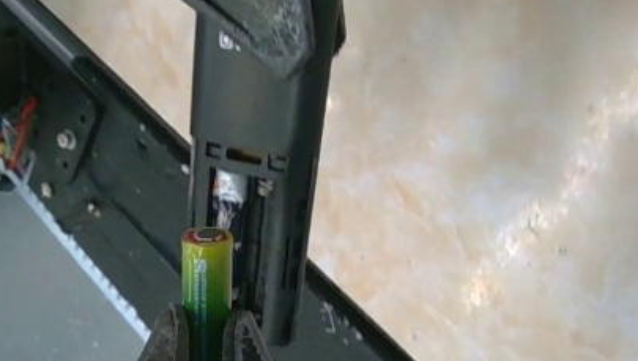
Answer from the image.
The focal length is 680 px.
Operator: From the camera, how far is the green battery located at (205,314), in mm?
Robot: 133 mm.
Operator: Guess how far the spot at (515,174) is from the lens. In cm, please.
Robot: 32 cm.
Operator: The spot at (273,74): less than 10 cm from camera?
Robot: No.
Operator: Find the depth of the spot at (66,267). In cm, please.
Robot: 50 cm.
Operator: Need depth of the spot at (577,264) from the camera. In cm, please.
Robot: 31 cm.
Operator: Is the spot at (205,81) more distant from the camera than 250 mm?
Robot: No.
